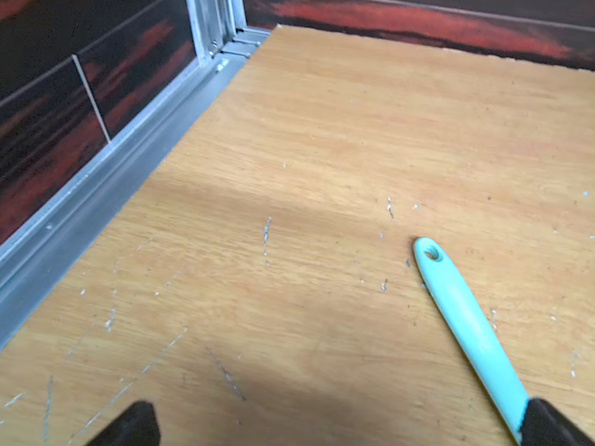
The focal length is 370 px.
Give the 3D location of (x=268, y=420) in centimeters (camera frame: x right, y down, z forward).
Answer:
(-1.2, 8.3, 17.4)

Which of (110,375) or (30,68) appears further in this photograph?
(30,68)

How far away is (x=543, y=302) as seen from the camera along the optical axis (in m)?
0.203

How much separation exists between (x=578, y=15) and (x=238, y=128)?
0.355m

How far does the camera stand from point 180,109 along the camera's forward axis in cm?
35.9

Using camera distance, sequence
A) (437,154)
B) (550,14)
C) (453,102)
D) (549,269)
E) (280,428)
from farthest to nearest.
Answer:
(550,14)
(453,102)
(437,154)
(549,269)
(280,428)

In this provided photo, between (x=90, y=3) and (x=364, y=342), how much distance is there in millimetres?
333

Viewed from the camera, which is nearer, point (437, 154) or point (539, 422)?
point (539, 422)

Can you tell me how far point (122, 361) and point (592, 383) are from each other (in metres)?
0.232

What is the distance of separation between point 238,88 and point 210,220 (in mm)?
155

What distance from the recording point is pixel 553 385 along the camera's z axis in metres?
0.176

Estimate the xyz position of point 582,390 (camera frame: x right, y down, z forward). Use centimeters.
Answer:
(13.9, 7.6, 17.3)

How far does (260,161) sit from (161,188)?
2.85 inches

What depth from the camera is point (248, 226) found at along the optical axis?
9.74 inches

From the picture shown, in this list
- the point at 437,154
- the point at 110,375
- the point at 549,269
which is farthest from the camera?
the point at 437,154

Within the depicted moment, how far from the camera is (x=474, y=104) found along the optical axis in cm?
32.9

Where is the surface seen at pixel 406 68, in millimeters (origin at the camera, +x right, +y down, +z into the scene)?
(115, -151, 372)

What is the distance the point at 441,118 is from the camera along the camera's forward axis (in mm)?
318

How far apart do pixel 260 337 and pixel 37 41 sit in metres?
0.267

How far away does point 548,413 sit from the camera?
0.270ft

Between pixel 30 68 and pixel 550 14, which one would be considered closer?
pixel 30 68

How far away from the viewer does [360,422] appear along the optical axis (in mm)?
171

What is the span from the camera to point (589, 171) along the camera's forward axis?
27.0 cm
